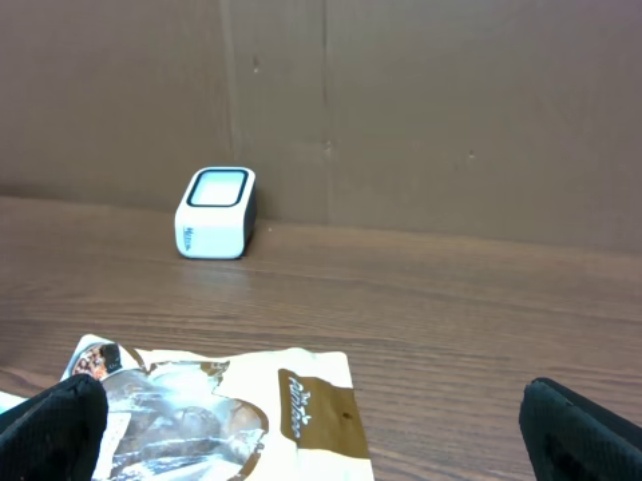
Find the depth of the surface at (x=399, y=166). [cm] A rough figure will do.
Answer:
Looks like 60 cm.
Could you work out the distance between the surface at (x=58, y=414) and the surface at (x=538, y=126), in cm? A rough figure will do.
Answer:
Roughly 58 cm in a straight line.
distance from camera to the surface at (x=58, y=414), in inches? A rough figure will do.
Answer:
It's about 3 in away.
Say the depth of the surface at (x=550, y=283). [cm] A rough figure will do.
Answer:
Maybe 49 cm.
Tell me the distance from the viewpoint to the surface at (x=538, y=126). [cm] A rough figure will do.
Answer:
The depth is 53 cm.
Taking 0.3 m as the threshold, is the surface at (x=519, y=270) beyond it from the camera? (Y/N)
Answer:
Y
